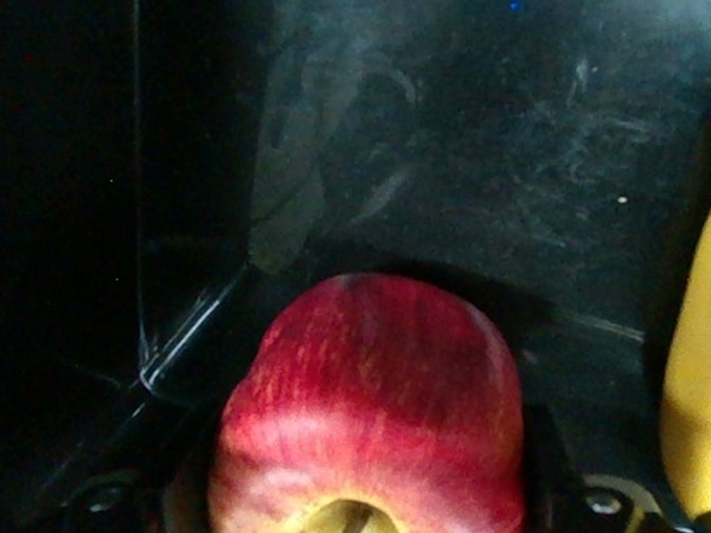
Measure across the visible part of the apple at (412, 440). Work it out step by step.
True span ≈ 6.0 cm
Opposite edges: (218, 440), (521, 440)
Span in the image = 521 - 218 = 303 px
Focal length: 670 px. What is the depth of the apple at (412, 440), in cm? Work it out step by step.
Depth = focal length · true span / span in the image = 670 · 6.0 / 303 = 13.3 cm
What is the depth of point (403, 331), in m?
0.139
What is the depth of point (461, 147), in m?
0.161
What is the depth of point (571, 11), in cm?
14.5
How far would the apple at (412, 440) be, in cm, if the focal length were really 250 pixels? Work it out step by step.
Depth = focal length · true span / span in the image = 250 · 6.0 / 303 = 5.0 cm
